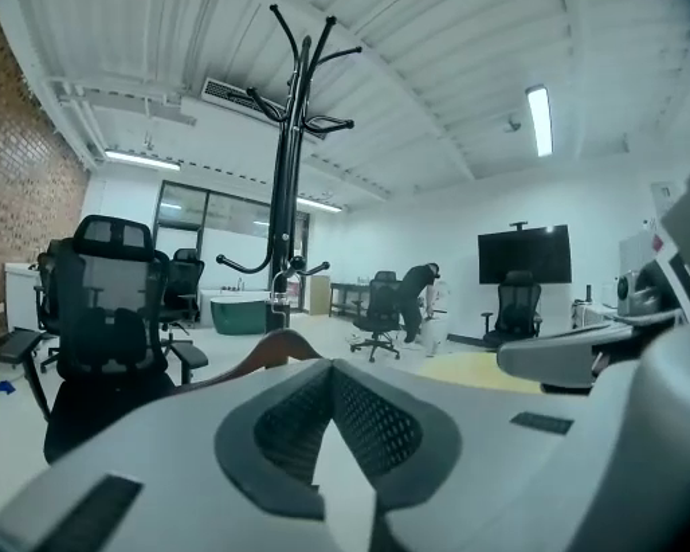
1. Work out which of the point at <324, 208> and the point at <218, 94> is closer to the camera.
The point at <218, 94>
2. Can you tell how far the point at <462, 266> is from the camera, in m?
3.23 metres
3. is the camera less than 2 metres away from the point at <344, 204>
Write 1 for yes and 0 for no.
0
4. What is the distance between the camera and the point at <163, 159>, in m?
2.45 metres
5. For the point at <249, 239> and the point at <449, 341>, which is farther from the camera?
The point at <249, 239>
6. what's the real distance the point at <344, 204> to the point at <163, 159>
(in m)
4.10 metres
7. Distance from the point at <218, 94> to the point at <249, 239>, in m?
3.04 metres
